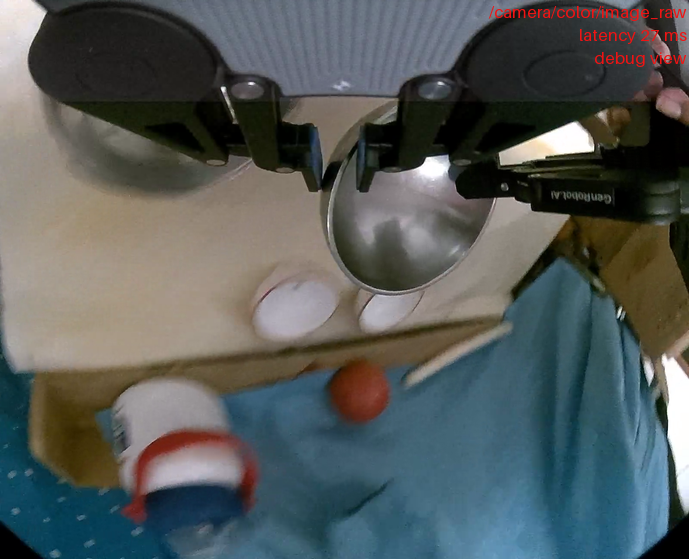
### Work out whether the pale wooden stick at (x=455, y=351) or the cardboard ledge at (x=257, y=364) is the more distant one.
The pale wooden stick.

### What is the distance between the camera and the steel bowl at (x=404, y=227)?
18.5 cm.

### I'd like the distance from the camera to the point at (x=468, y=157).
8.3 cm.

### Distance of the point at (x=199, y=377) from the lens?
24.9 cm.

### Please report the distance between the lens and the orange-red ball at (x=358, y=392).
31.1 cm.

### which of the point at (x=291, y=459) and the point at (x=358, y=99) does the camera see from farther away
The point at (x=291, y=459).

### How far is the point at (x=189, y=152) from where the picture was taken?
7.7 cm.

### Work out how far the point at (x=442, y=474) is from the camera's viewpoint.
31.4 cm.

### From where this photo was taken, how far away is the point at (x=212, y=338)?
28.1 cm.

